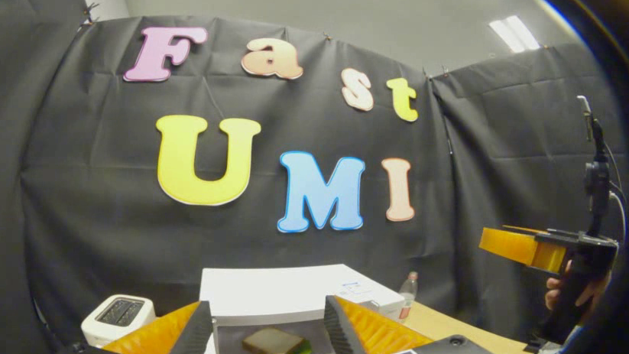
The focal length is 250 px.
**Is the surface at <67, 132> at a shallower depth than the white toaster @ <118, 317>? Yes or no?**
No.

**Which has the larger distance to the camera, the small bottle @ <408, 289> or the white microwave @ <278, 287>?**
The small bottle.

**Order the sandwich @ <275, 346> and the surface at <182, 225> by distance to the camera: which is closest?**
The sandwich @ <275, 346>.

